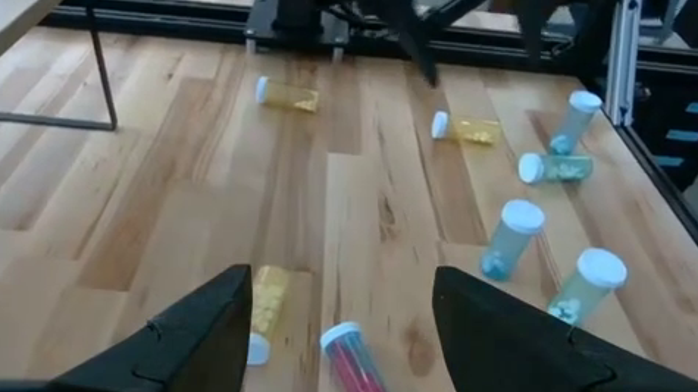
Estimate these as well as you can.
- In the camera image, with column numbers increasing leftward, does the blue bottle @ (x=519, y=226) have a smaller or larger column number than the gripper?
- Smaller.
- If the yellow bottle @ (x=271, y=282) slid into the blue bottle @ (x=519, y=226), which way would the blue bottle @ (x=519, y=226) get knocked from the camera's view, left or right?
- Right.
